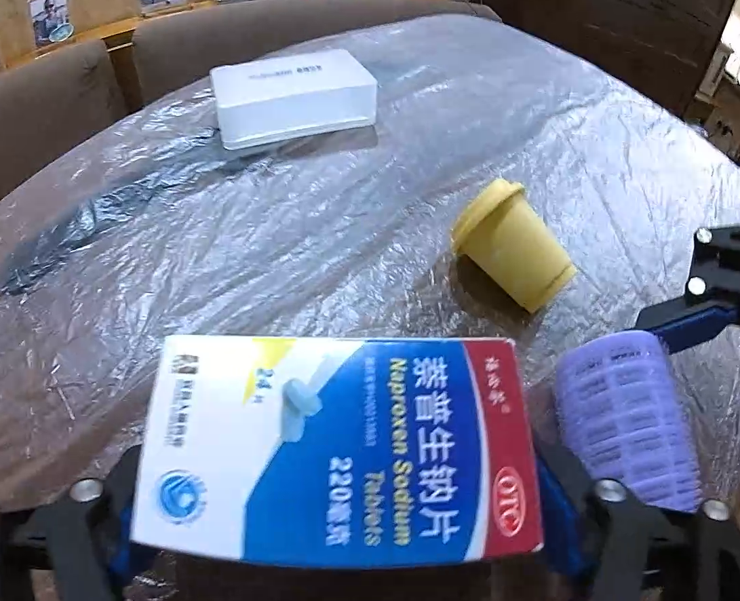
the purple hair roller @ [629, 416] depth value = 88 mm.
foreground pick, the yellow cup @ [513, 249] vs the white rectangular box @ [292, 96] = The yellow cup.
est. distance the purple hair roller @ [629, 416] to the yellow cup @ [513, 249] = 67 mm.
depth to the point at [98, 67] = 686 mm.
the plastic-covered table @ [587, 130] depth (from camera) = 231 mm.
